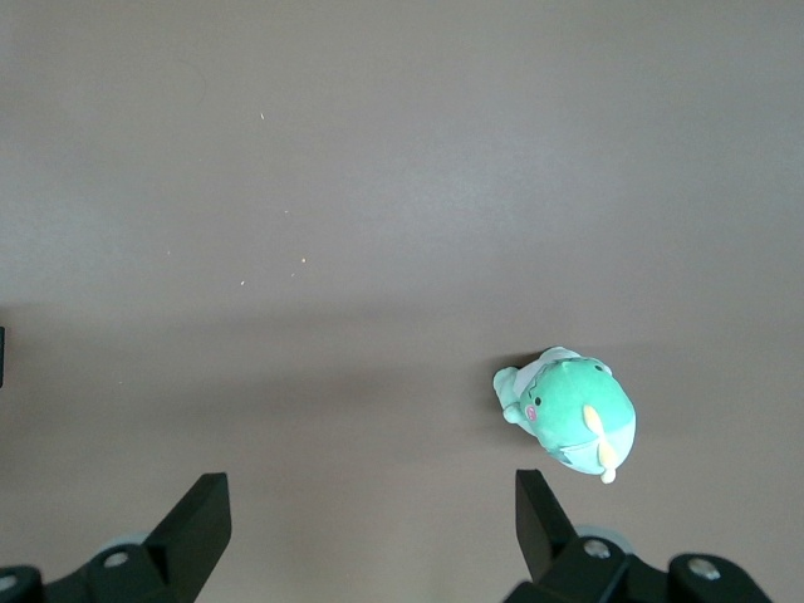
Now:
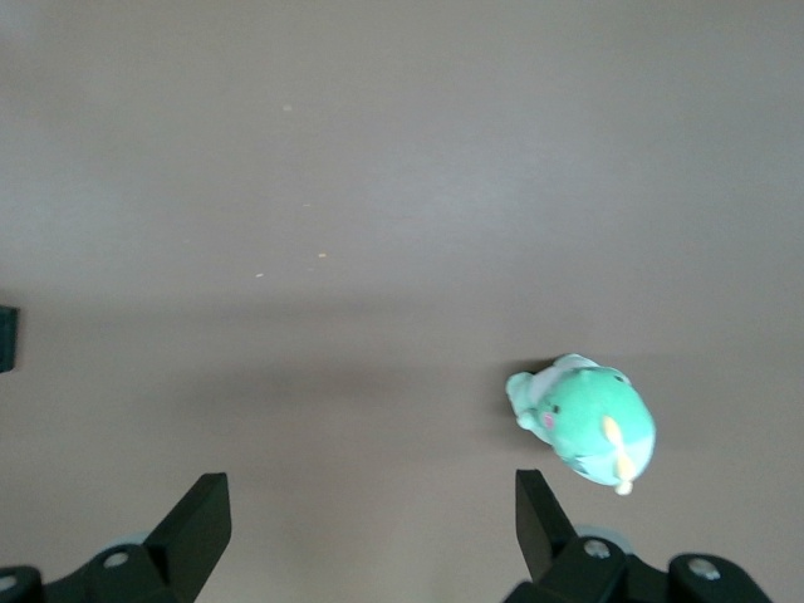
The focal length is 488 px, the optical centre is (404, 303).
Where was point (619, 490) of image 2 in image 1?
[604, 479]
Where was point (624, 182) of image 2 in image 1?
[599, 175]
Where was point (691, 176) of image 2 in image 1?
[665, 166]
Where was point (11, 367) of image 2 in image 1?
[3, 386]
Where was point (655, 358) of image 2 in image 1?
[638, 347]
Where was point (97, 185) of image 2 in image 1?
[77, 200]
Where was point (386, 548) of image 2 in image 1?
[381, 549]
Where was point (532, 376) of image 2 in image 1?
[517, 370]
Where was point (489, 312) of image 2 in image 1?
[472, 309]
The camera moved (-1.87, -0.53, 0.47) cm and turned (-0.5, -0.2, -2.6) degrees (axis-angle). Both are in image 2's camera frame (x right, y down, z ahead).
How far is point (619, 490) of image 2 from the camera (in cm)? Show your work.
Match in image 1: (604, 479)
Lens distortion: small
Without the rotation = (604, 479) rotated by (0.5, 0.2, 2.6) degrees = (597, 483)
Parallax in x = 597 - 619 = -22 px
Pixels from centre = 597 - 404 = 193 px
Depth = (focal length × move right - pixels from centre × move ahead) / parallax = (488 × (-1.87) - 193 × 0.47) / (-22) = (-912.56 - 90.71) / (-22) = -1003.27 / (-22) = 45.6 cm
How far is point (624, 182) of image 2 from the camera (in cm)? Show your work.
Match in image 1: (599, 175)
Lens distortion: small
Without the rotation = (599, 175) rotated by (0.5, 0.2, 2.6) degrees = (607, 179)
Parallax in x = 607 - 624 = -17 px
Pixels from centre = 607 - 404 = 203 px
Depth = (focal length × move right - pixels from centre × move ahead) / parallax = (488 × (-1.87) - 203 × 0.47) / (-17) = (-912.56 - 95.41) / (-17) = -1007.97 / (-17) = 59.3 cm
